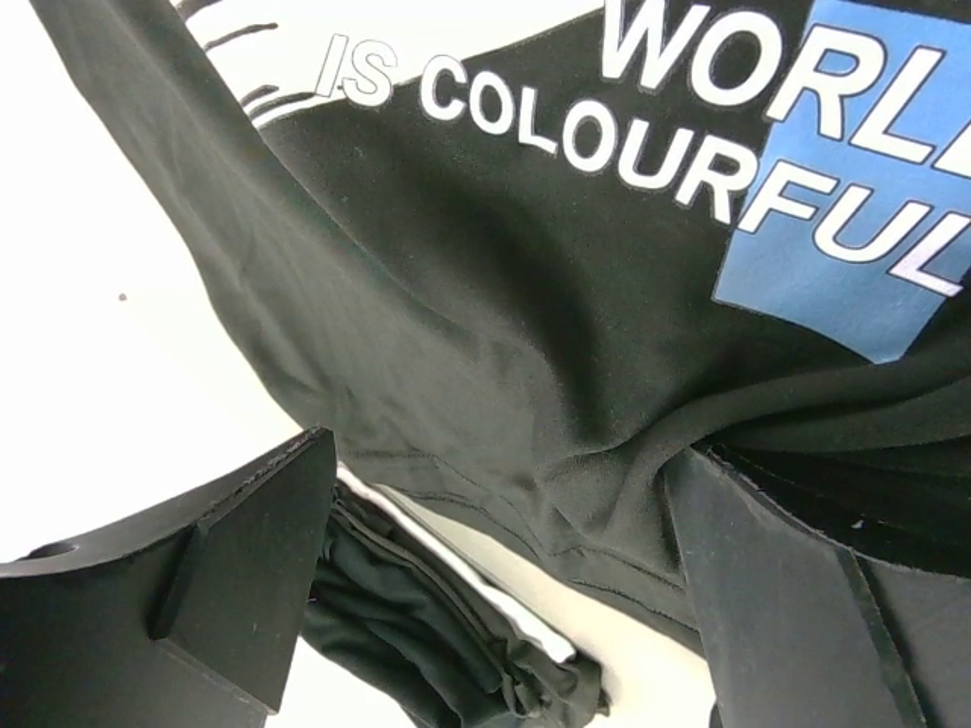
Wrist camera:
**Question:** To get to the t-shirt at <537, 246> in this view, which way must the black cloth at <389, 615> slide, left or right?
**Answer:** Right

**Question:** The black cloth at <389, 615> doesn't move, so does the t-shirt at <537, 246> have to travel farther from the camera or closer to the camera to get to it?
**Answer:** Farther

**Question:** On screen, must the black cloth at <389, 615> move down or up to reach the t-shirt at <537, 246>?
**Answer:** Up

